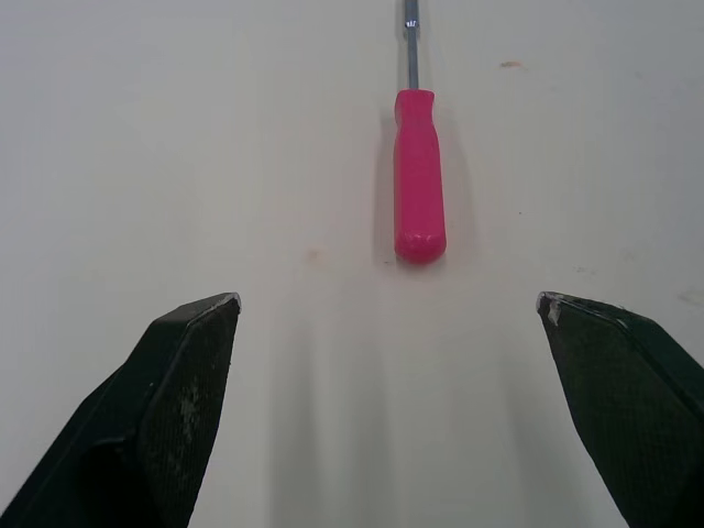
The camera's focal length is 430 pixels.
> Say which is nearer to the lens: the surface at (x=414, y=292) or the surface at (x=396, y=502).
surface at (x=396, y=502)
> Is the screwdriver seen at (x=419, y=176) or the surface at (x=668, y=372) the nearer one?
surface at (x=668, y=372)
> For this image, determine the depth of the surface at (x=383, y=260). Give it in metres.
0.178
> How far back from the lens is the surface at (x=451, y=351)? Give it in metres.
0.163
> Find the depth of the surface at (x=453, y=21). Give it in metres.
0.237
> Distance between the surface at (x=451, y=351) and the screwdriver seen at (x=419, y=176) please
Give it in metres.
0.069
